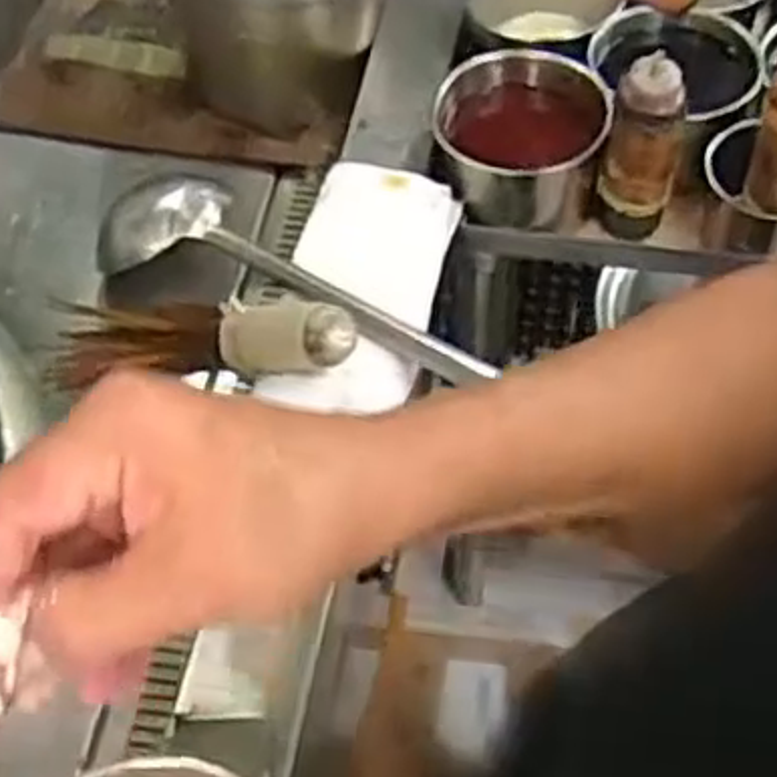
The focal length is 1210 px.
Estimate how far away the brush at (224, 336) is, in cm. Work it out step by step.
Edge pixels: (56, 355), (358, 334)
Real span parallel to the image plane ≈ 23.1 cm
Span in the image = sqrt((358 - 56)^2 + (355 - 334)^2) = 303 px
Distance from the camera = focal length * real span / span in the image = 1210 * 23.1 / 303 = 92.2 cm
